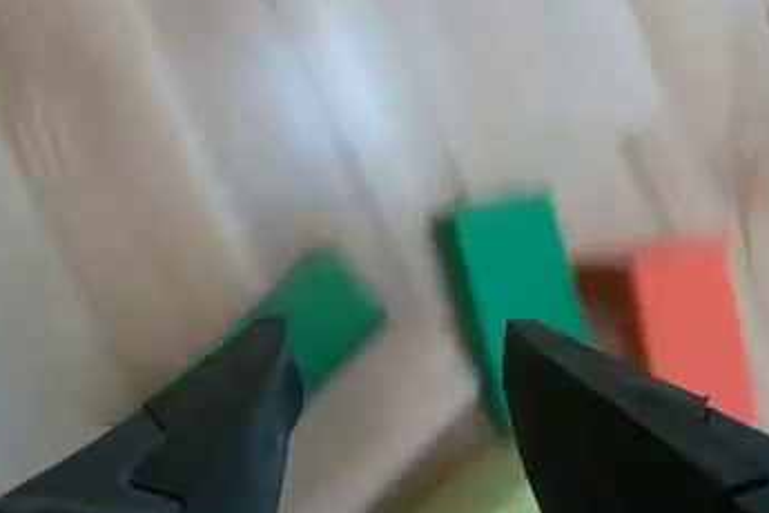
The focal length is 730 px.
1. Looking from the camera, on which side of the green block at [500, 242] would you find the orange block at [658, 288], right or left?
right
2. With x increasing toward the image's left edge, which of the orange block at [658, 288] or the green block at [500, 242] has the larger x?
the green block
